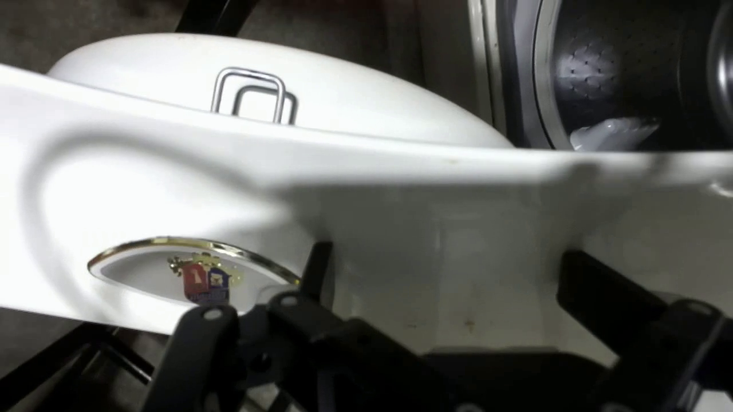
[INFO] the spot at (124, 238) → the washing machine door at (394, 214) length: 0.109 metres.
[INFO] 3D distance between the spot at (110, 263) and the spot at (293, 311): 0.105 metres.
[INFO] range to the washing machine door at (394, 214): 0.149 metres.
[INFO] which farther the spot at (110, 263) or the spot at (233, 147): The spot at (110, 263).
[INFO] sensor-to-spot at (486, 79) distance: 0.653 metres.
